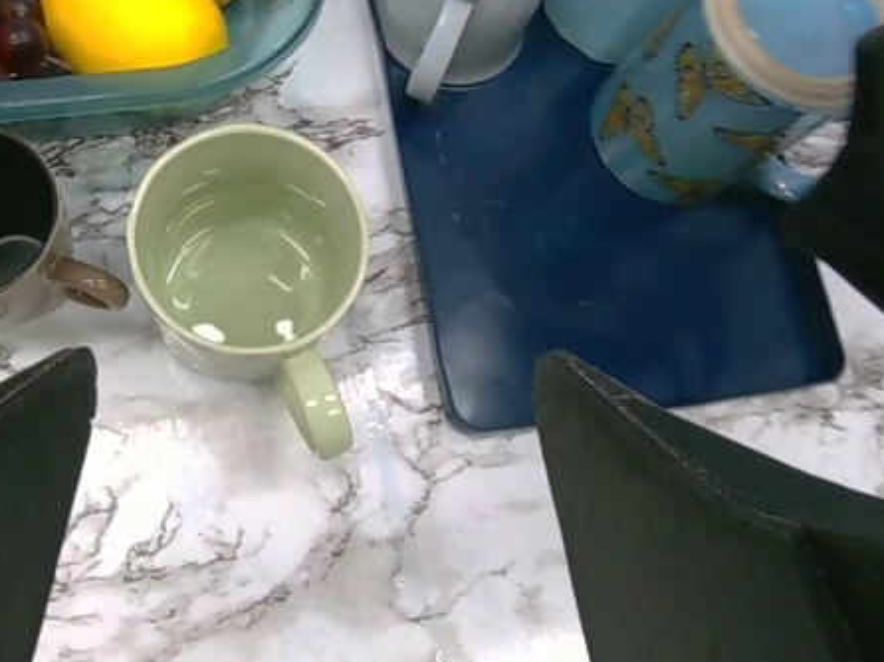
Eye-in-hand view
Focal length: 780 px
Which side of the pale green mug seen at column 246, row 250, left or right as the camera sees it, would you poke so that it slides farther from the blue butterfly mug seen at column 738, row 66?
Right.
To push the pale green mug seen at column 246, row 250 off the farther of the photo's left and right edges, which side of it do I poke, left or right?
Left.
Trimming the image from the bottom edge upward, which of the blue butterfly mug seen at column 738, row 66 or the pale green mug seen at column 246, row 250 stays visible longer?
The blue butterfly mug.
